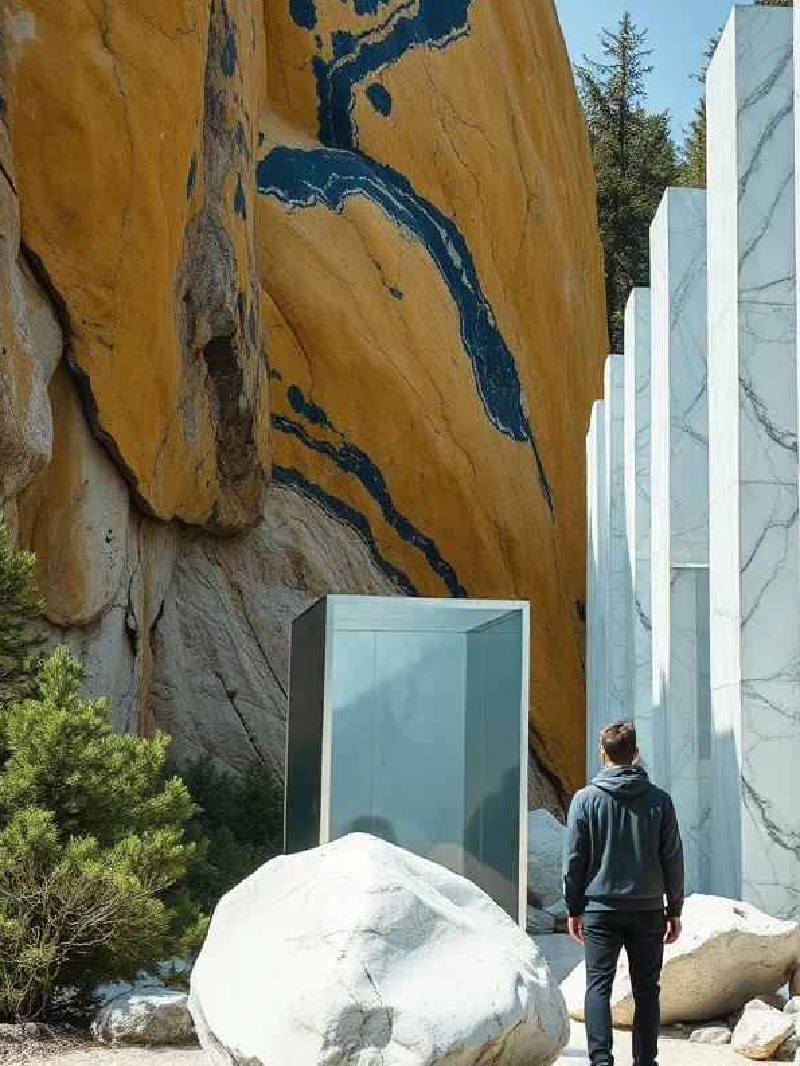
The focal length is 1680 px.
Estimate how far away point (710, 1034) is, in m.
8.98
